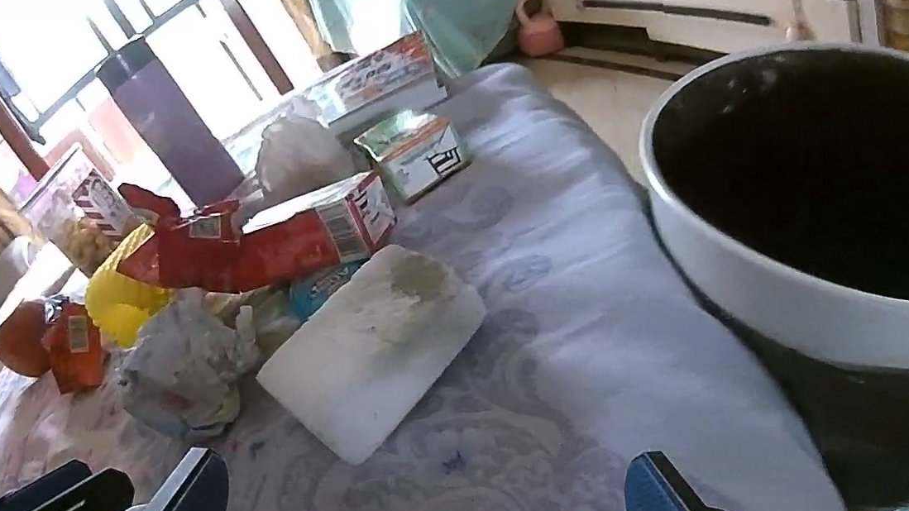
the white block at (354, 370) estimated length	7.3 cm
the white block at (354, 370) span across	4.9 cm
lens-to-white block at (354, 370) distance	16.3 cm
